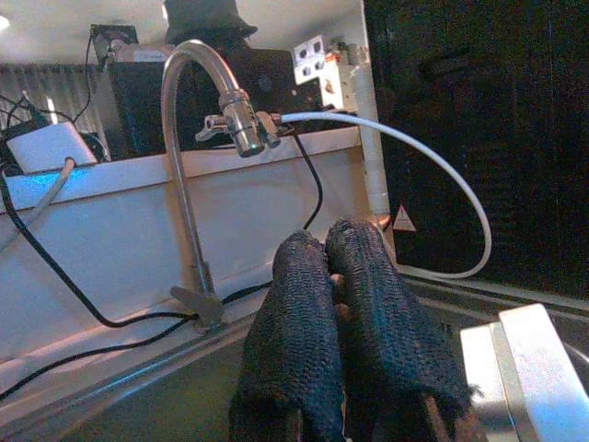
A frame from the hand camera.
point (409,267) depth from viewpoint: 58cm
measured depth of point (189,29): 61cm
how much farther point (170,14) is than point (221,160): 12cm
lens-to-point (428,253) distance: 55cm
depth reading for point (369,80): 55cm
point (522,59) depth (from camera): 39cm
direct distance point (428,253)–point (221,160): 33cm
